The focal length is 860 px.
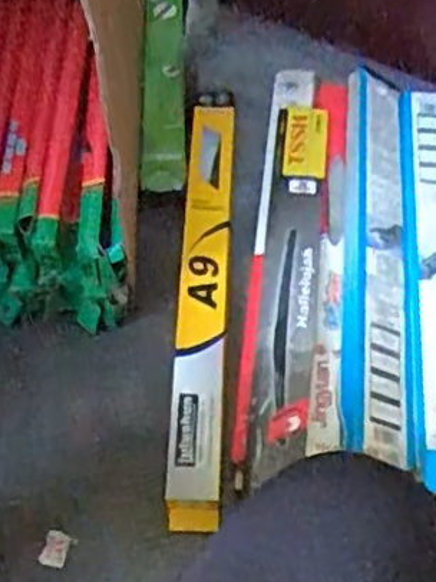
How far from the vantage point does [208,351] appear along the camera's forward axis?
91.4 centimetres

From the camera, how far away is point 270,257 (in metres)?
0.954

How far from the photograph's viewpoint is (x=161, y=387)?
100.1 cm

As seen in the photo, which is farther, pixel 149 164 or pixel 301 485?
pixel 149 164

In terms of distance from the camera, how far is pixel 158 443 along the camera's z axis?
2.750 feet

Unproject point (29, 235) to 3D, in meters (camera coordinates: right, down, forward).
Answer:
(-0.193, -0.056, 0.882)

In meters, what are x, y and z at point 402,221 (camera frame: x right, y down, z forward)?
(0.201, -0.075, 0.946)

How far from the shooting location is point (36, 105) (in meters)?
0.939

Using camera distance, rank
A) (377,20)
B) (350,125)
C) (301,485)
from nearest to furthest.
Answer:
(301,485) → (350,125) → (377,20)

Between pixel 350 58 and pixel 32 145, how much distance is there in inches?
18.28

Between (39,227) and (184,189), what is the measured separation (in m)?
0.208

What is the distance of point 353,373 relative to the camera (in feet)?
2.875

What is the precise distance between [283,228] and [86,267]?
227mm

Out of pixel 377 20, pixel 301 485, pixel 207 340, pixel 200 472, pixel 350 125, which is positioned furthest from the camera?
pixel 377 20

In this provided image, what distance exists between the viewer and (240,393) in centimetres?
84.7

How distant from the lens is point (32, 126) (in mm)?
970

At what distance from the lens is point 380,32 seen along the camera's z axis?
113.0 cm

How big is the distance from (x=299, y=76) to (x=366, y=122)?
0.156 metres

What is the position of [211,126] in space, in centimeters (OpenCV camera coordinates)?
(-0.8, -19.5, 103.4)

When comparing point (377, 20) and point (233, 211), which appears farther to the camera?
point (377, 20)

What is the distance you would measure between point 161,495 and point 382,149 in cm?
46.9

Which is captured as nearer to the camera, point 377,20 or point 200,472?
point 200,472

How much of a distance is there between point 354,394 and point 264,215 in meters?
0.240
